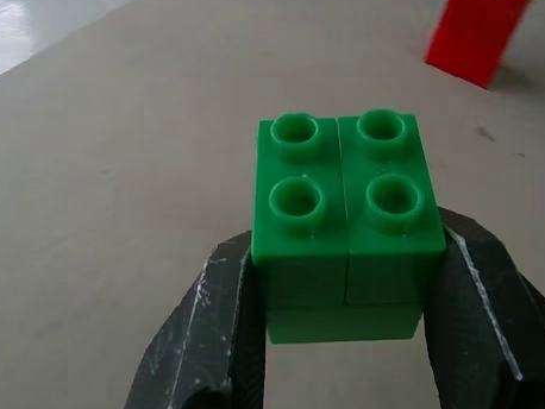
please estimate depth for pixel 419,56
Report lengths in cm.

Approximately 21 centimeters.

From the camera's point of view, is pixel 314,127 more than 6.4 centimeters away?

yep

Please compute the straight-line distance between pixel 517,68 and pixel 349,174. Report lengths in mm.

Around 166 millimeters, point to point.

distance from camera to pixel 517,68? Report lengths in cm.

Estimated at 21 centimeters.

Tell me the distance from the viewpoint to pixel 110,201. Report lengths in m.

0.16 meters or so.

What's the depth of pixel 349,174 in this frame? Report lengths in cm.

Maybe 9 centimeters.

